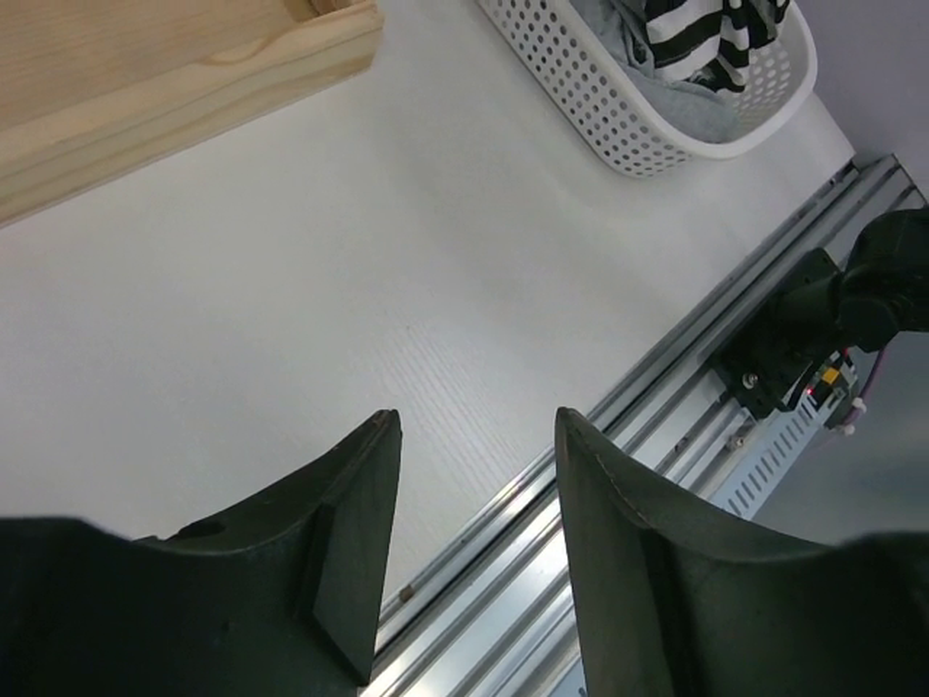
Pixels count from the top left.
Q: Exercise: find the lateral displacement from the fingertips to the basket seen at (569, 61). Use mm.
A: 69 right
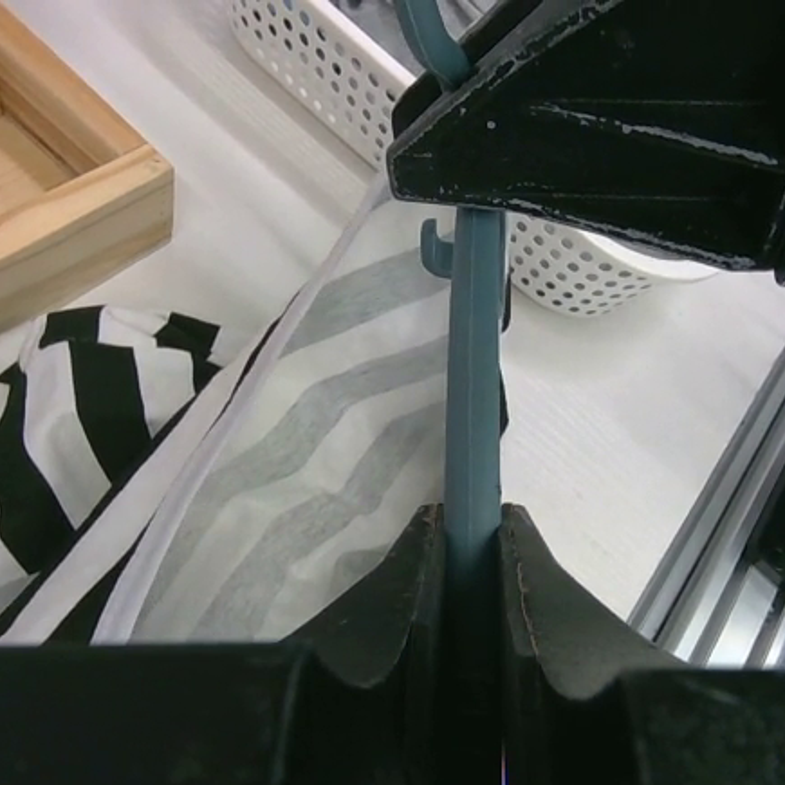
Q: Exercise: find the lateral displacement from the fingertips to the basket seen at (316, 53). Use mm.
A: 83 left
